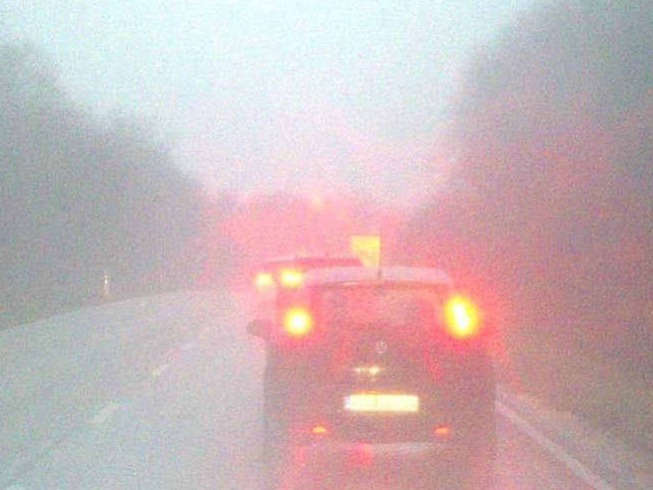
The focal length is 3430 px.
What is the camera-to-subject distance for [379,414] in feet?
77.0

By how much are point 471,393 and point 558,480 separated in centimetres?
86

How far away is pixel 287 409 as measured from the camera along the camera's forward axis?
926 inches

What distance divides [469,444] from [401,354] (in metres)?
0.77

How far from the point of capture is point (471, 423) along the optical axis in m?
23.5

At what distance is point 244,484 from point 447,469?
1.39m

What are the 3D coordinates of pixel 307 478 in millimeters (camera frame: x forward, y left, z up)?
(23488, 125, -1587)

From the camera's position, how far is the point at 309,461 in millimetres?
23497

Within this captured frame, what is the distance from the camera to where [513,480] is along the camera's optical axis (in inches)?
922

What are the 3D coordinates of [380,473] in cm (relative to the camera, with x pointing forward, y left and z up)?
(2346, -36, -155)

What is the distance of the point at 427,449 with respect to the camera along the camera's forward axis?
76.8ft

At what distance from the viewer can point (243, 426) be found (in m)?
23.3

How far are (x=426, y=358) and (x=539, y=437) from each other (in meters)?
0.94

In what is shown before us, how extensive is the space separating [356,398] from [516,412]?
43.7 inches

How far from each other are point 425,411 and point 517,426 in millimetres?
641

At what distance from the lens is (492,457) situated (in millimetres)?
23433

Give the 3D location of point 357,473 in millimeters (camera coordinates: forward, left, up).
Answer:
(23545, -209, -1557)

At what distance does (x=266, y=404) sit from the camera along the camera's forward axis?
76.9 ft
